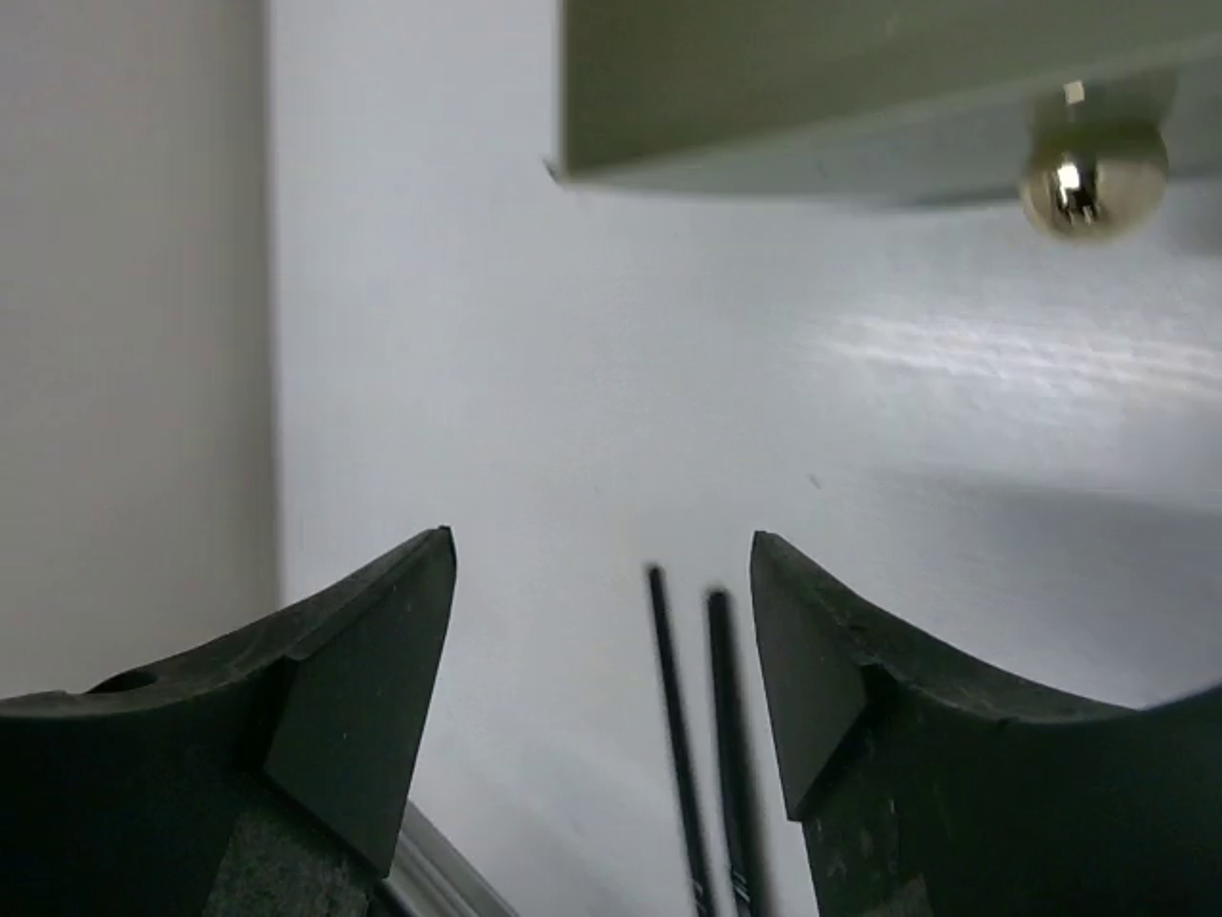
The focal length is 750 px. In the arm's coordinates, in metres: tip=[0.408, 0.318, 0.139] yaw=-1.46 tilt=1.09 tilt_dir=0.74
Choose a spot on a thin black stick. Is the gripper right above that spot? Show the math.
Thin black stick: at (684, 782)
Where the gripper would land: (900, 498)
Offset right in the picture ≈ -0.090 m
Offset up in the picture ≈ -0.126 m
Picture right, in the arm's axes = (cos(yaw), sin(yaw)) = (cos(-1.46), sin(-1.46)) = (0.111, -0.994)
Picture up, in the arm's axes = (-sin(yaw), cos(yaw)) = (0.994, 0.111)
Move = offset right × picture right + offset up × picture up = -0.090 × (0.111, -0.994) + (-0.126) × (0.994, 0.111) = (-0.135, 0.075) m
Target = tip + move = (0.408, 0.318) + (-0.135, 0.075) = (0.273, 0.393) m
Distance to move = √((-0.135)² + 0.075²) = 0.154 m
Lined up (within 0.02 m)? 0.154 ≥ 0.02, so no
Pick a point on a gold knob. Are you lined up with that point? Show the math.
Gold knob: at (1093, 180)
Where the gripper would land: (900, 498)
Offset right in the picture ≈ 0.069 m
Offset up in the picture ≈ 0.068 m
Picture right, in the arm's axes = (cos(yaw), sin(yaw)) = (cos(-1.46), sin(-1.46)) = (0.111, -0.994)
Picture up, in the arm's axes = (-sin(yaw), cos(yaw)) = (0.994, 0.111)
Move = offset right × picture right + offset up × picture up = 0.069 × (0.111, -0.994) + 0.068 × (0.994, 0.111) = (0.075, -0.061) m
Target = tip + move = (0.408, 0.318) + (0.075, -0.061) = (0.483, 0.257) m
Distance to move = √(0.075² + (-0.061)²) = 0.097 m
Lined up (within 0.02 m)? 0.097 ≥ 0.02, so no
